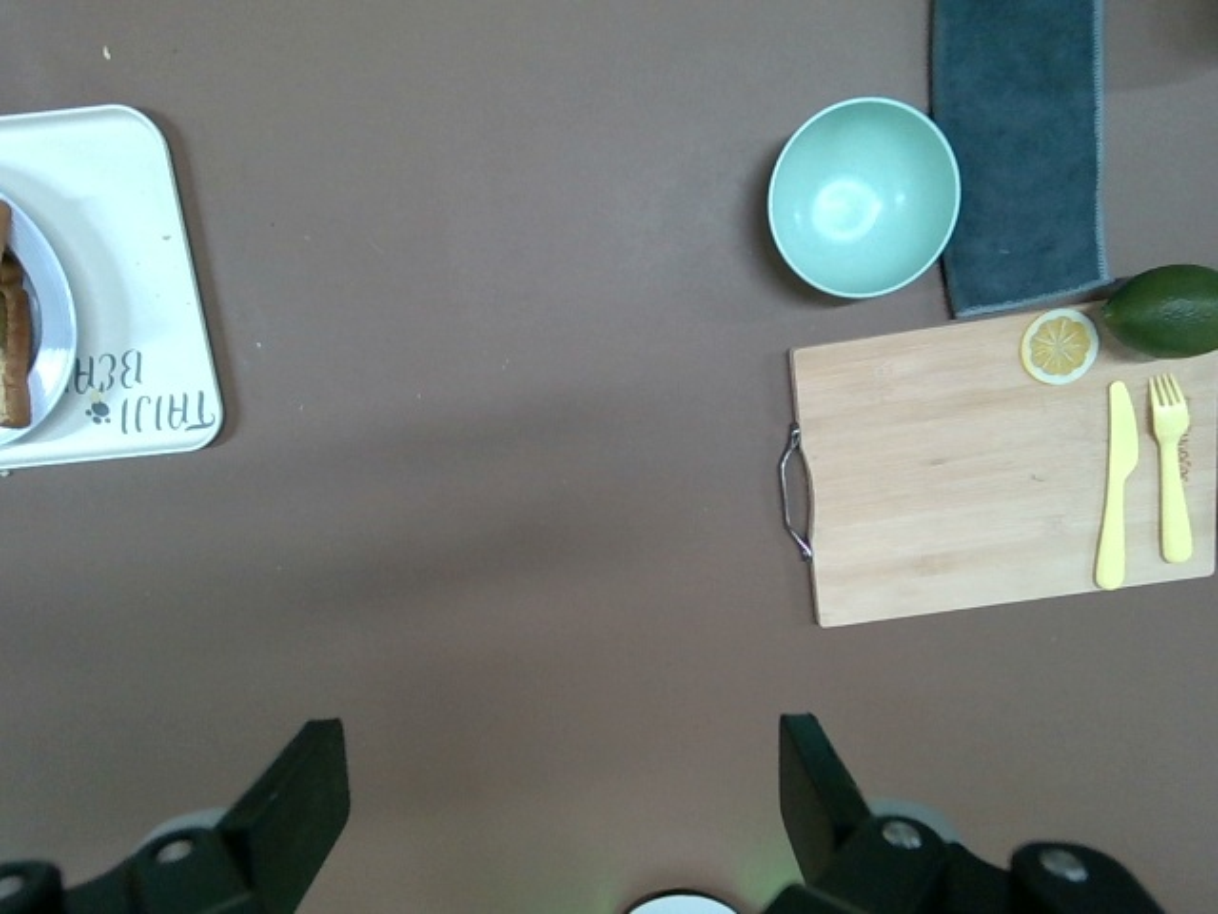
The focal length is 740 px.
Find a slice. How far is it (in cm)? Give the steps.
Location: (1059, 347)
Edges: (1021, 346), (1099, 346)
Size in pixels = 1099 - 1021 = 78 px
True size ≈ 6.0 cm
Depth = focal length · true size / size in pixels = 740 · 6.0 / 78 = 56.9 cm
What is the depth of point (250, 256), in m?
0.58
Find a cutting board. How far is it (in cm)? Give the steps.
Location: (958, 471)
Edges: (994, 318), (1031, 598)
Size in pixels = √((1031 - 994)² + (598 - 318)²) = 282 px
True size ≈ 23.5 cm
Depth = focal length · true size / size in pixels = 740 · 23.5 / 282 = 61.7 cm
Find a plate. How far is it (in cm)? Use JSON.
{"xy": [52, 309], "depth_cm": 58.4}
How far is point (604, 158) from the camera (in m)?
0.56
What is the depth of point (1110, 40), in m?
0.53
